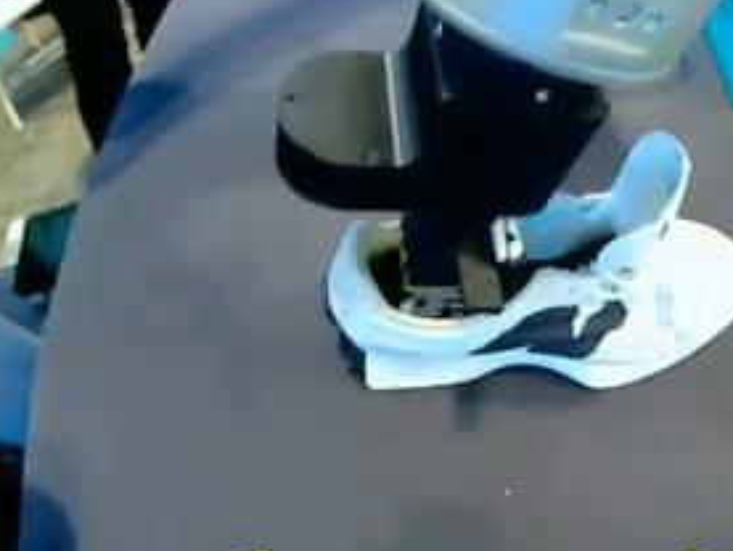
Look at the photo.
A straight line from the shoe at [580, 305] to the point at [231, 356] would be 9.9 inches long.
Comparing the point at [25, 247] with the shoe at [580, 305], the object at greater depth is the point at [25, 247].
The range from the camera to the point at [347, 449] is 14.3 inches.
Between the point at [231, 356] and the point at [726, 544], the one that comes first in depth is the point at [726, 544].
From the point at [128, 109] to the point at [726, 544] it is 26.8 inches.
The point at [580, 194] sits 16.8 inches from the camera.
